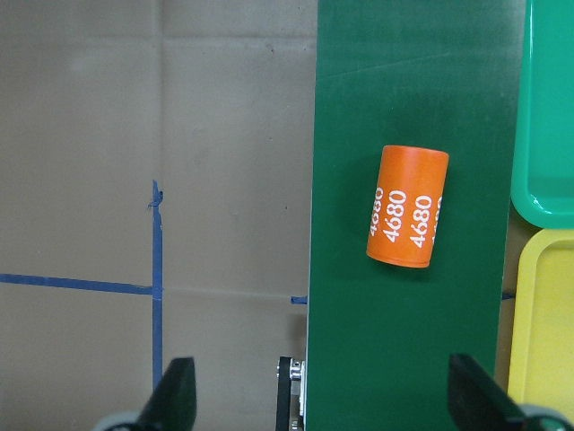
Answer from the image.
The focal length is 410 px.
> am i right that point (136,129) is further from camera than point (391,22)
True or false?
True
> Can you tell how far point (484,357) is from the camera? A rough figure will do.
0.32 m from the camera.
> Any idea how far point (552,173) is from point (260,156)? A rough figure will do.
The distance is about 0.26 m.
> In this image, which is closer: point (402,297) or point (45,136)?
Point (402,297) is nearer the lens.
> distance from camera to point (552,173)? A rough figure will do.
Roughly 0.37 m from the viewpoint.
> Need depth of point (260,156) from the camera. A rough figure will do.
0.40 m.
> Say how far point (136,129) is from point (402,297). A rough figure will do.
The distance is about 0.29 m.
> How much is the distance from point (391,22) to point (484,357)? A rough figure will do.
I'd say 0.26 m.
